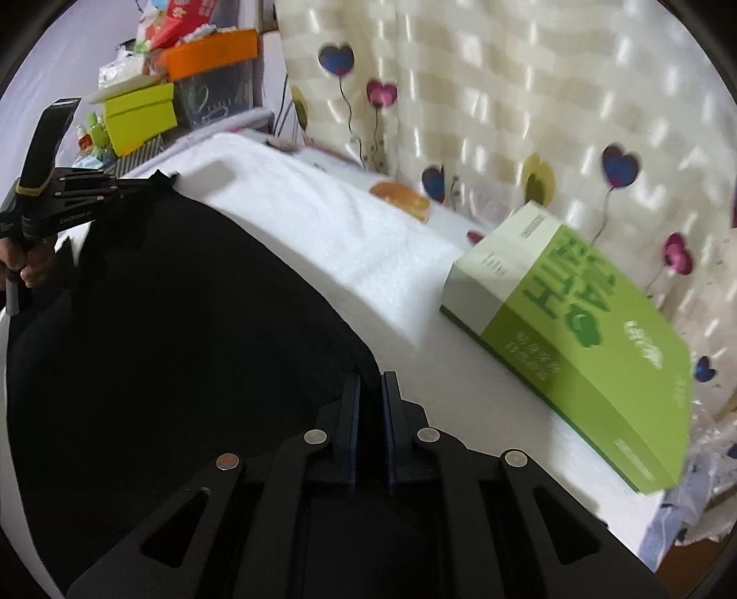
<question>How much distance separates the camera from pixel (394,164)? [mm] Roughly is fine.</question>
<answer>325 millimetres</answer>
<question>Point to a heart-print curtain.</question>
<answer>(530,114)</answer>
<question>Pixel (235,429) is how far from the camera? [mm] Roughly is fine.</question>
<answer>122 millimetres</answer>
